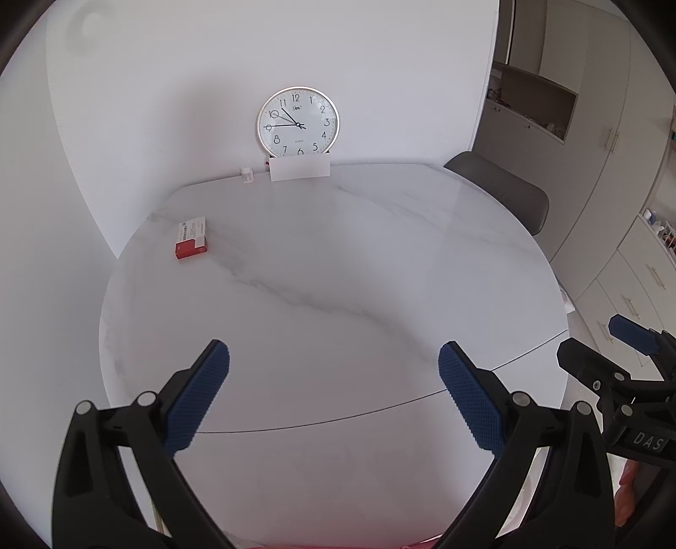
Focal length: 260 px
**Question:** What's the depth of the spot at x=287, y=85 in this frame?
**Answer:** 62.6 cm

**Question:** Measure how far the spot at x=259, y=123 and the spot at x=475, y=257 are from each other.
**Answer:** 73.4 cm

**Question:** Checking: how far is the spot at x=287, y=85 from the spot at x=217, y=287?
**Answer:** 62.0 cm

**Question:** Less than 100 cm from the camera: is that where the spot at x=259, y=123 is?
**Answer:** yes

